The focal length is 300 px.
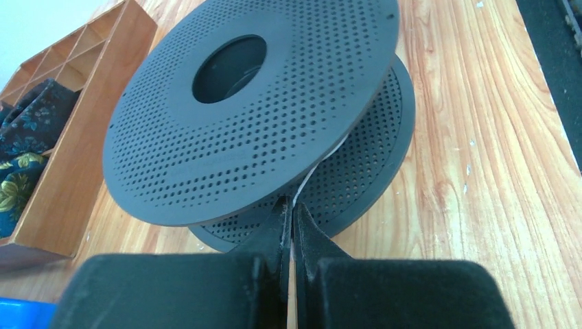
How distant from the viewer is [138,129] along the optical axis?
18.5 cm

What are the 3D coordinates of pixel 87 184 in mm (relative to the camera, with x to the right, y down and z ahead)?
(-205, 16, 288)

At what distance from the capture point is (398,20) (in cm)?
13.1

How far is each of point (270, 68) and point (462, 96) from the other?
115 mm

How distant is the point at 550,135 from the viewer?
14.5 cm

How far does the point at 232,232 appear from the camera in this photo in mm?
189

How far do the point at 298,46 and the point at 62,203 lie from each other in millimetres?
257

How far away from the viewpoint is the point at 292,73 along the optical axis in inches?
5.71

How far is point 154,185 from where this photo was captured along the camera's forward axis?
152mm

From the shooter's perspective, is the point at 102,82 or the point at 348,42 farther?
the point at 102,82

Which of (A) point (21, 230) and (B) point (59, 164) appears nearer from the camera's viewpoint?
(A) point (21, 230)

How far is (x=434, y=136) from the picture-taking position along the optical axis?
0.171 metres

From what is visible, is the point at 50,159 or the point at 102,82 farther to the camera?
the point at 102,82

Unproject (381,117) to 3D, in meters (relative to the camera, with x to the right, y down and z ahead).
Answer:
(0.052, -0.030, 0.178)

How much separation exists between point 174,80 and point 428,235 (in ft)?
0.584

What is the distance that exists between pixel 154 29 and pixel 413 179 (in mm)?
438

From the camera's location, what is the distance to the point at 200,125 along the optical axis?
0.159 meters
